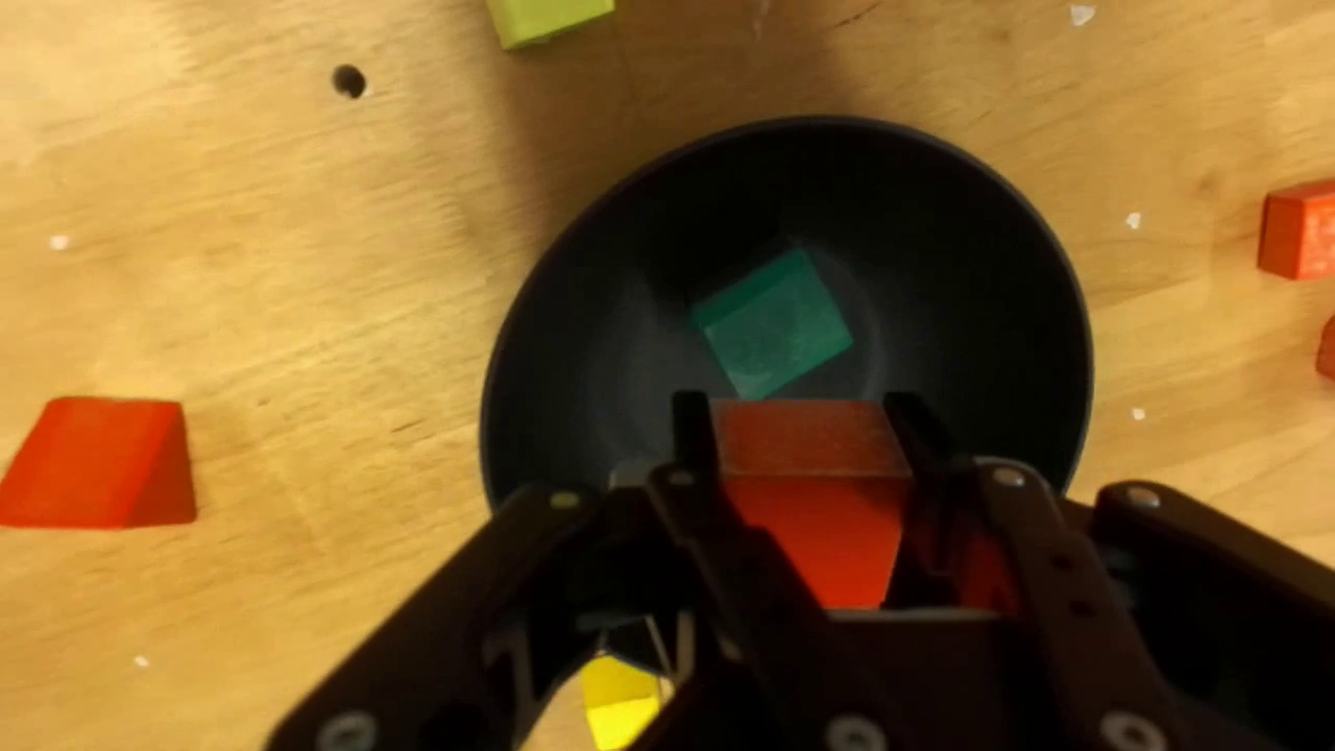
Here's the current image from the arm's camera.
How far are the chunky red block at column 1300, row 207 and the orange-red block at column 99, row 470 from each other? 394 mm
how far is it the green block at column 772, row 326 to the yellow block at column 623, row 700 165 mm
What gripper opening do I need for the green block at column 772, row 326? 39 mm
What's the distance to the chunky red block at column 1300, row 207 from the camera position? 254 mm
